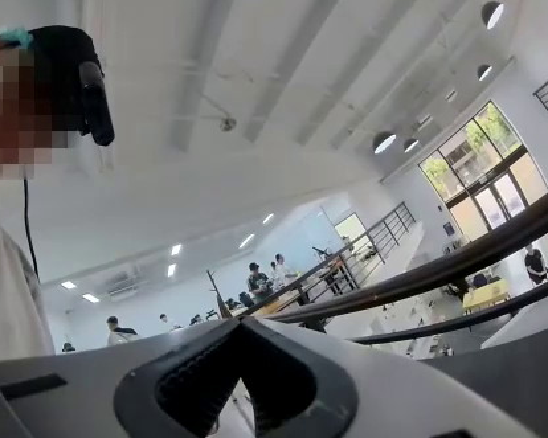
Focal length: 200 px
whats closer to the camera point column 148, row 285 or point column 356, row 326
point column 356, row 326
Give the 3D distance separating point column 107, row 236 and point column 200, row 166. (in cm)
180
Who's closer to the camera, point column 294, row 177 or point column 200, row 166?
point column 200, row 166
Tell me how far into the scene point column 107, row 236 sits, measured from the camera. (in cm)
190
